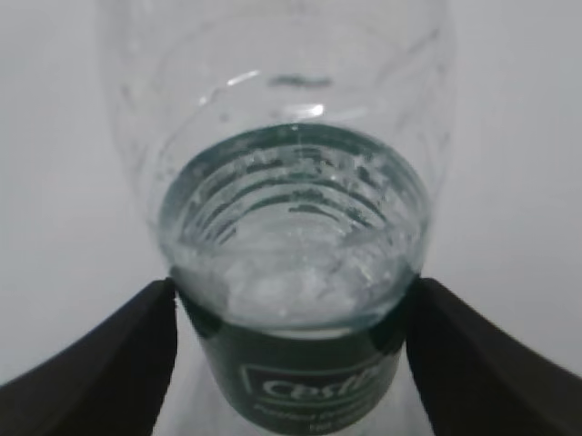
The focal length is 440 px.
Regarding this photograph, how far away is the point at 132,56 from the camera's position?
12.66 inches

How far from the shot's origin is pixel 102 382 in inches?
3.02

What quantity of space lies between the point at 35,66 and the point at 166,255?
0.22m

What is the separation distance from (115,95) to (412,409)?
248 millimetres

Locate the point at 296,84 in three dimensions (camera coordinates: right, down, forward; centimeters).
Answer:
(0.2, -7.4, 28.1)

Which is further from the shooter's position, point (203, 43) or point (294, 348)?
point (203, 43)

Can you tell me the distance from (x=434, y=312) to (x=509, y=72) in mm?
219

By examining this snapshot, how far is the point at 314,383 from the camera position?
92 mm

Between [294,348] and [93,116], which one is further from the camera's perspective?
[93,116]

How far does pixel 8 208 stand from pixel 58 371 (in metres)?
0.18

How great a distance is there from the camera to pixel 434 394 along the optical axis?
10.1 centimetres

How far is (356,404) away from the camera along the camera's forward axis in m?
0.11

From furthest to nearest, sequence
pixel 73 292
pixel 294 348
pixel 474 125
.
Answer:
pixel 474 125 → pixel 73 292 → pixel 294 348

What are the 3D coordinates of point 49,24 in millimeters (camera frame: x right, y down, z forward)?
(-201, -147, 372)

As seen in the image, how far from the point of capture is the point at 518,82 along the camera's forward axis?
0.26 metres

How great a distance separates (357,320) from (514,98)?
218mm

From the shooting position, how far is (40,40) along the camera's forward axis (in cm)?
35.1

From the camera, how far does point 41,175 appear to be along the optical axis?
0.24m

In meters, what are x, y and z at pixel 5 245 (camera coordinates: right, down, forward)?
(-0.132, 0.020, 0.206)

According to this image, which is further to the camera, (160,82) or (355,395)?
(160,82)

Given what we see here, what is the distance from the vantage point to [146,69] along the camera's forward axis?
0.31 meters

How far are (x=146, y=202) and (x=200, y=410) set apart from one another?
4.18 inches

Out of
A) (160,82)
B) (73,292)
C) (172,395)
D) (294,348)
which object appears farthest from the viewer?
(160,82)
